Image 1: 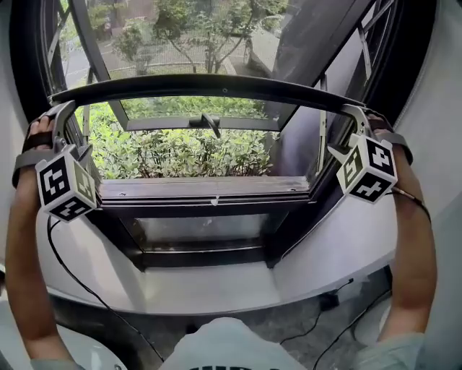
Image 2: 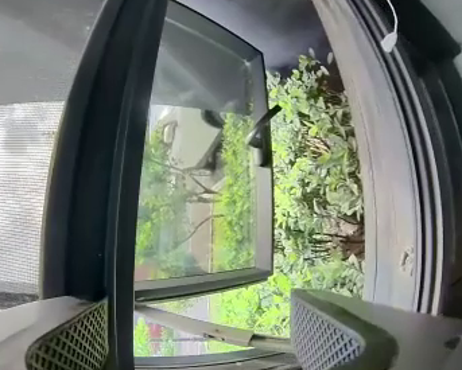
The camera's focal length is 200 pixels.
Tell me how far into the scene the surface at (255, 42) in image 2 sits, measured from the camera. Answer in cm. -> 63.6
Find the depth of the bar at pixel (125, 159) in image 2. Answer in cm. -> 10.6
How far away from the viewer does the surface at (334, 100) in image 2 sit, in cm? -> 50.9
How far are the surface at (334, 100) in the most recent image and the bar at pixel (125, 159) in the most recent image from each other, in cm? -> 56.7
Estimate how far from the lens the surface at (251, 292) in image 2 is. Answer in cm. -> 70.5
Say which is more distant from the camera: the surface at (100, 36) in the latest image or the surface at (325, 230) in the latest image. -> surface at (325, 230) in the latest image
